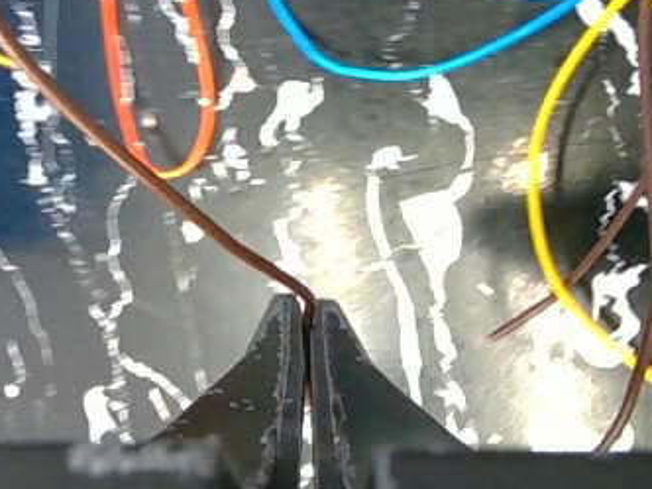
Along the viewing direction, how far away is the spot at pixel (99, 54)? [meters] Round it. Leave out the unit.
0.23
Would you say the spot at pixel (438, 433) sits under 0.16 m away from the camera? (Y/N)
Y
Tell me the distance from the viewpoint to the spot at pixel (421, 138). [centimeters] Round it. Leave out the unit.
18
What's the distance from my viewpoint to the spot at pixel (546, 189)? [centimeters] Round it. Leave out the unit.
16
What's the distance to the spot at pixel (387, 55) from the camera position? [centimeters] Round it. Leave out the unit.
18
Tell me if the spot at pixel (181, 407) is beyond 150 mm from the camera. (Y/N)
Y
